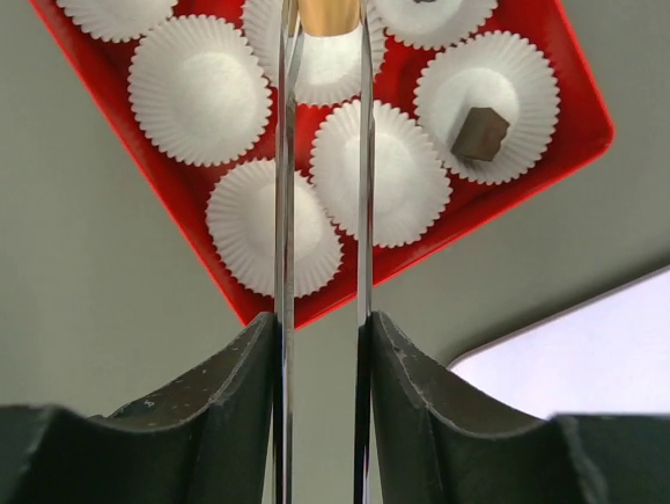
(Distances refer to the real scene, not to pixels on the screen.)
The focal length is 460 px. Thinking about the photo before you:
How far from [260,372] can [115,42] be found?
20.7 cm

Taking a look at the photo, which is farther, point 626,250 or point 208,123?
point 626,250

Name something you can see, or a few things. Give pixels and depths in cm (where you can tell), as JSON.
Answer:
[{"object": "tan chocolate", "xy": [328, 2]}, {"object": "red box", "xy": [574, 139], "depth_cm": 22.7}]

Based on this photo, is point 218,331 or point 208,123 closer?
point 208,123

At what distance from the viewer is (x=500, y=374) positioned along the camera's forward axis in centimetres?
29.1

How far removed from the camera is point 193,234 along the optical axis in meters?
0.221

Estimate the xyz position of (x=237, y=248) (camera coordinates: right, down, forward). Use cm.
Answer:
(-5.4, -0.2, 25.3)

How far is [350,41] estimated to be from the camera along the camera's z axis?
0.773 ft

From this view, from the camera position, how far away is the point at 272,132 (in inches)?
9.57

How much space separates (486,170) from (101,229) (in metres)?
0.228

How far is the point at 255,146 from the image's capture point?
245 millimetres

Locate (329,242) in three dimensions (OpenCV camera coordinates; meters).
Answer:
(-0.003, -0.005, 0.243)

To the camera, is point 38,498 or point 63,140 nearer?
point 38,498

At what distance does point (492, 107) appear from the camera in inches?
9.53

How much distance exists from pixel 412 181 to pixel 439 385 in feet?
0.570

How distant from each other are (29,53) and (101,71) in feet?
0.228

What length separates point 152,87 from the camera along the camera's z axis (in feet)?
0.770

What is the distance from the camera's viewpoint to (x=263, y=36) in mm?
232
